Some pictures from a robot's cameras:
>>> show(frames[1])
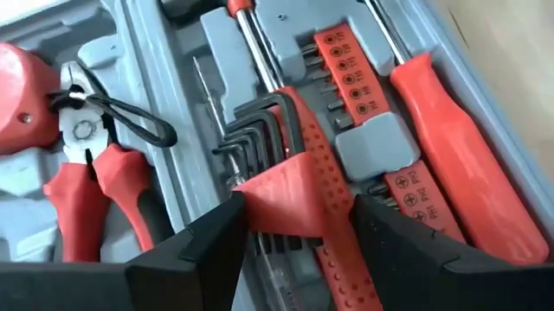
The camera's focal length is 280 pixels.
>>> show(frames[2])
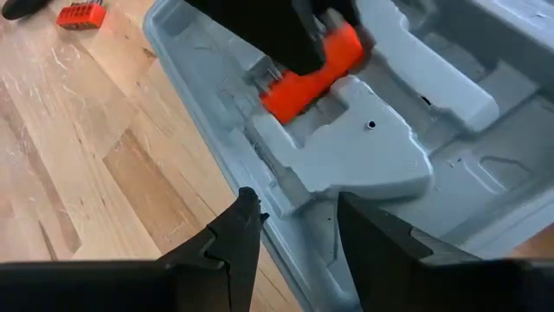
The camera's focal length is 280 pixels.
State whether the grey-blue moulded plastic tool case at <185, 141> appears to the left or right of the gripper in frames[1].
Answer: left
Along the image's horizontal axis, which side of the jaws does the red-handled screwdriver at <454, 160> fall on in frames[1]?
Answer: right
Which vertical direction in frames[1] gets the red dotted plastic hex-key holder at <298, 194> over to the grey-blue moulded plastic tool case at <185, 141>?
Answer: up
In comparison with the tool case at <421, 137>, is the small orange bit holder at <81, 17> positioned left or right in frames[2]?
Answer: left
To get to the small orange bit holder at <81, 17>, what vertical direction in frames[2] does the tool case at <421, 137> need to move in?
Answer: up
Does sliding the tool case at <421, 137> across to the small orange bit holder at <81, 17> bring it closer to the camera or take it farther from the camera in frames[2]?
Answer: farther
